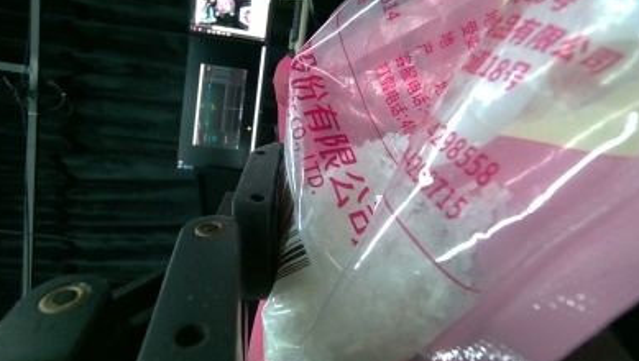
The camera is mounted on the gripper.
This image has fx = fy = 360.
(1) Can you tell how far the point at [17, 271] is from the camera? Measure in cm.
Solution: 233.9 cm
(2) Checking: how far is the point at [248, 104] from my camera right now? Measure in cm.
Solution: 179.1 cm
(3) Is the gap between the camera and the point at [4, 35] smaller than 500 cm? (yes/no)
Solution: Yes
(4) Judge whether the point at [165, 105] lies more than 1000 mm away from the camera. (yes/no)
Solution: Yes
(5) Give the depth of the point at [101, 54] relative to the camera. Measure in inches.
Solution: 82.5 in
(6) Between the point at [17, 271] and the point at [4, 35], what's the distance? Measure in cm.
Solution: 151.9 cm
